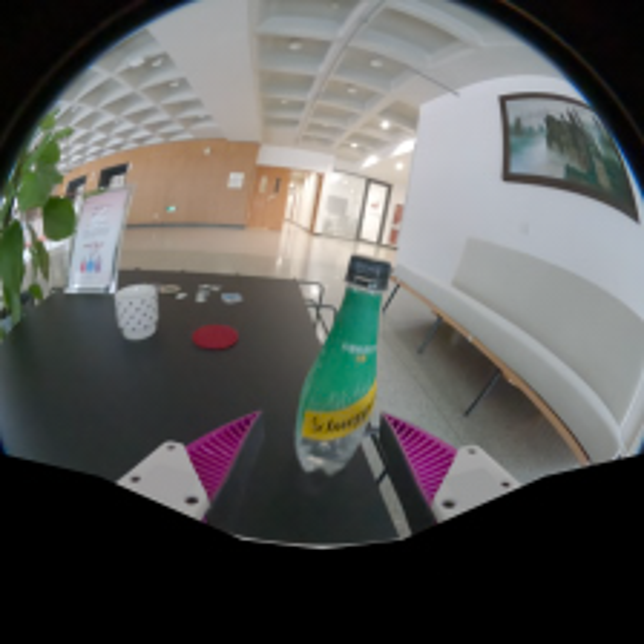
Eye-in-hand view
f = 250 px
Input: Can you see the white cup?
Output: Yep
Input: Depth estimate for the green plastic bottle, please. [cm] Digits only.
Output: 18.3
Input: Where along the depth axis is the dark table at x=116, y=389, counting from the camera? [cm] Digits only.
Output: 25.2
Input: am i right that the surface at x=234, y=165 is further from camera than the red coaster
Output: Yep
